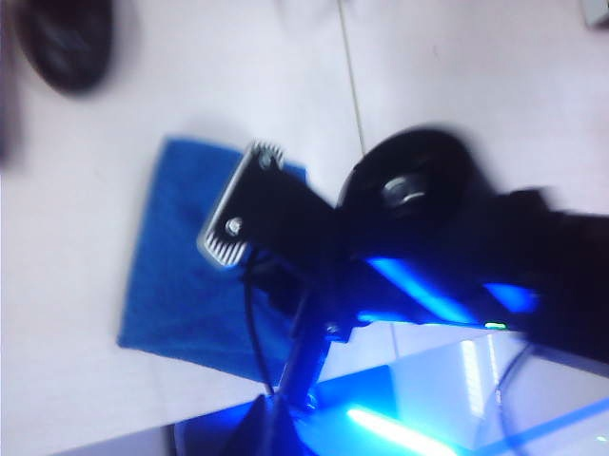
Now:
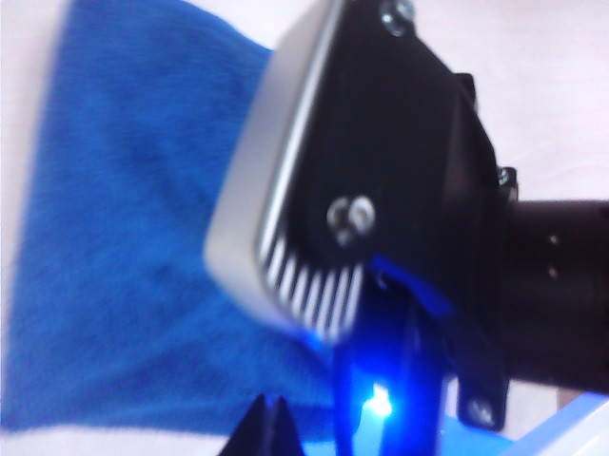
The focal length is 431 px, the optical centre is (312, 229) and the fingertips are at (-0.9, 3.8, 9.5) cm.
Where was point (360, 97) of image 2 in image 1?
[248, 189]
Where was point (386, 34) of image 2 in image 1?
[260, 169]
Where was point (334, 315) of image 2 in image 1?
[230, 259]
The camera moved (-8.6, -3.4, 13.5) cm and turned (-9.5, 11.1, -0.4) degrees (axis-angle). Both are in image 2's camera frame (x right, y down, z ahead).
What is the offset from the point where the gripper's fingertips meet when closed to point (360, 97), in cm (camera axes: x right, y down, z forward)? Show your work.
Match in image 1: (248, 189)
Lens distortion: small
Without the rotation = (248, 189) rotated by (9.5, -11.1, 0.4) degrees = (156, 110)
Parallax in x = 156 - 360 = -204 px
Pixels from centre = 156 - 312 = -156 px
Depth = (focal length * move right - pixels from centre * move ahead) / parallax = (431 * (-8.6) - (-156) * 13.5) / (-204) = (-3706.6 - (-2106)) / (-204) = -1600.6 / (-204) = 7.8 cm
Right of the camera = (x - centre x) * depth / focal length = (360 - 312) * 7.8 / 431 = 0.9 cm
Down from the camera = (y - centre y) * depth / focal length = (97 - 229) * 7.8 / 431 = -2.4 cm
Offset = (right, down, depth) - fingertips = (0.9, -2.4, 7.8) - (-0.9, 3.8, 9.5) = (1.8, -6.2, -1.7) cm
Between the fingers? no
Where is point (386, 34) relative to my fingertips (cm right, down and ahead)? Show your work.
Match in image 1: (260, 169)
Lens distortion: small
Without the rotation = (260, 169) rotated by (9.5, -11.1, 0.4) degrees = (169, 88)
Parallax in x = 169 - 386 = -217 px
Pixels from centre = 169 - 312 = -143 px
Depth = (focal length * move right - pixels from centre * move ahead) / parallax = (431 * (-8.6) - (-143) * 13.5) / (-217) = (-3706.6 - (-1930.5)) / (-217) = -1776.1 / (-217) = 8.2 cm
Right of the camera = (x - centre x) * depth / focal length = (386 - 312) * 8.2 / 431 = 1.4 cm
Down from the camera = (y - centre y) * depth / focal length = (34 - 229) * 8.2 / 431 = -3.7 cm
Offset = (right, down, depth) - fingertips = (1.4, -3.7, 8.2) - (-0.9, 3.8, 9.5) = (2.3, -7.5, -1.3) cm
Between the fingers? no
